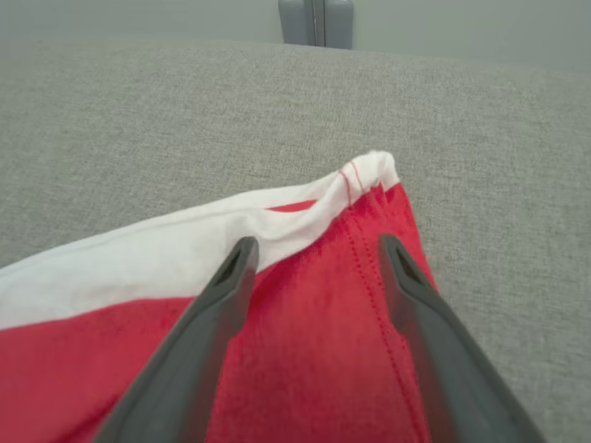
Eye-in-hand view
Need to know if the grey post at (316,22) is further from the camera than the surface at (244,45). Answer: yes
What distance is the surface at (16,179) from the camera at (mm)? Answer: 162 millimeters.
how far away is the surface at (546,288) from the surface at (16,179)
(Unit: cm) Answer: Around 25.9 centimeters, point to point.
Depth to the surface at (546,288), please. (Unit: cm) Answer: 11.6 centimeters.
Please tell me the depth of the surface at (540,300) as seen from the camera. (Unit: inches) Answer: Maybe 4.5 inches.
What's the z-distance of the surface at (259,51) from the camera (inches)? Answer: 7.7 inches.
